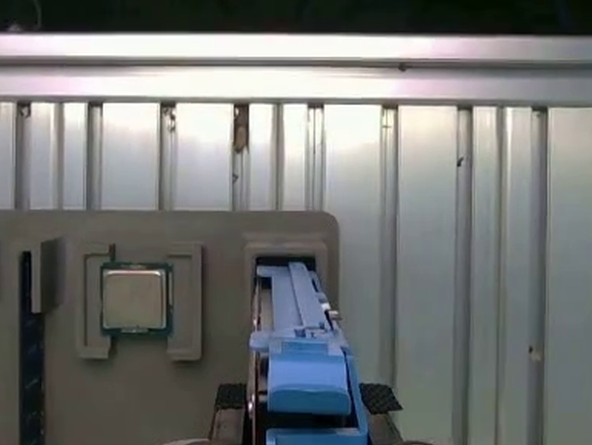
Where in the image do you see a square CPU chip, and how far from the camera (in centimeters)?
(136,296), 30.9 centimeters

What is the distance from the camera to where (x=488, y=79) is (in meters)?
0.328

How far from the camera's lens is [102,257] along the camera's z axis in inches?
12.29

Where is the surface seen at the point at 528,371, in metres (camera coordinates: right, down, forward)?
(0.124, 0.079, 0.339)

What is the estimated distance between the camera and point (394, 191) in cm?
33.1

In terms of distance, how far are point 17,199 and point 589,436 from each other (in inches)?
13.16

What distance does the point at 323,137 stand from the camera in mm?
328

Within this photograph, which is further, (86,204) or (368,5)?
(368,5)

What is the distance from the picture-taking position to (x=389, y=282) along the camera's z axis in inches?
13.14

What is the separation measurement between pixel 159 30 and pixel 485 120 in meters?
0.949

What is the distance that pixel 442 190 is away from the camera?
0.331m

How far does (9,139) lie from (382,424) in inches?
10.59

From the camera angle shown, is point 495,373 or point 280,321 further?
point 495,373

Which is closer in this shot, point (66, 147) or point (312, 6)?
point (66, 147)

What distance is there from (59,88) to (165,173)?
0.074m

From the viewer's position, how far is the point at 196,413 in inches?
12.86

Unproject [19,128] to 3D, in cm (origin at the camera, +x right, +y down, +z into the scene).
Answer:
(-15.3, -5.2, 32.5)

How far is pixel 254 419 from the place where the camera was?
0.454 feet
